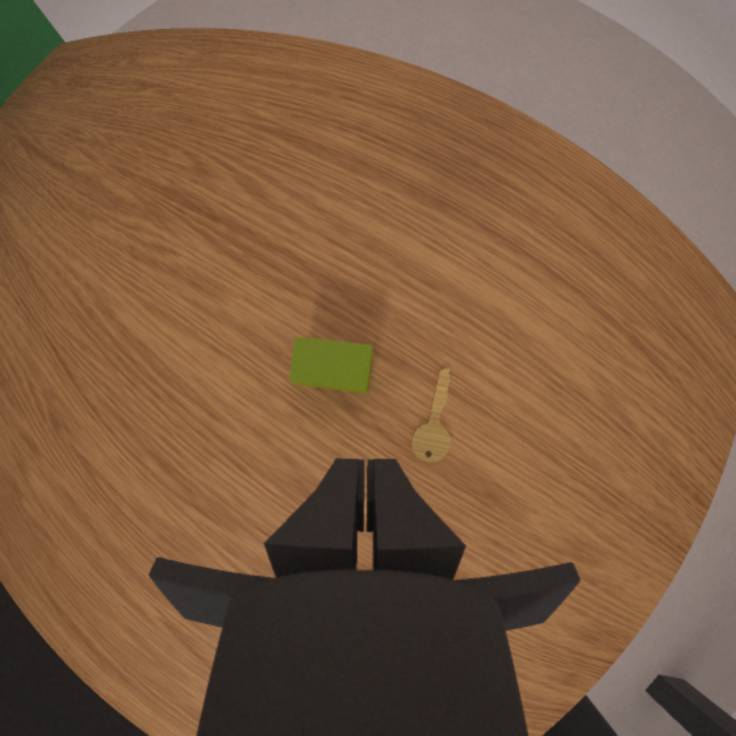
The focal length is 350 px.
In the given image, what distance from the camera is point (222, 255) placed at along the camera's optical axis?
226 mm

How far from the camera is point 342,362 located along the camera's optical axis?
7.16 inches

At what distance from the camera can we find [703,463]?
192 millimetres

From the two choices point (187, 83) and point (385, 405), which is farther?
point (187, 83)

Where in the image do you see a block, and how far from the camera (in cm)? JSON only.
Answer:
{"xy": [331, 364], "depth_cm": 18.2}

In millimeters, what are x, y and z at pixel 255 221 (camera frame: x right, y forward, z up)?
(-81, 228, 106)

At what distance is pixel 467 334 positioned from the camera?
213mm

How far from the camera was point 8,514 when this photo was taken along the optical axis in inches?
8.01

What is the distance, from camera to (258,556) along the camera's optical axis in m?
0.198

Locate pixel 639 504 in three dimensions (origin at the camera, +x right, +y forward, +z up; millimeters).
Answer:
(204, 192, -102)

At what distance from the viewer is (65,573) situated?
0.641ft

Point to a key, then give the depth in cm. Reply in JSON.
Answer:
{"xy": [434, 430], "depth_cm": 20.2}

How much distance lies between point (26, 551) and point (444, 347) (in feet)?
1.469

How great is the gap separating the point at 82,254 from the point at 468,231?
0.334 m

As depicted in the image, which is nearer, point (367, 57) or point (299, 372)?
point (299, 372)

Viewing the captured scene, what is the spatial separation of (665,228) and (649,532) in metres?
0.266

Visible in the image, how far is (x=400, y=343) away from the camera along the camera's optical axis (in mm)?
213

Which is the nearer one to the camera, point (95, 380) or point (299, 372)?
point (299, 372)

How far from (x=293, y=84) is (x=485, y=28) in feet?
8.067
